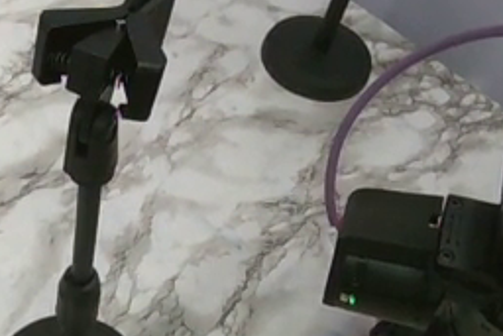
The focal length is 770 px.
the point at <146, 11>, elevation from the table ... 30.8 cm.
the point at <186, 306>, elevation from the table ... 0.0 cm.
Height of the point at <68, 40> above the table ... 30.8 cm.
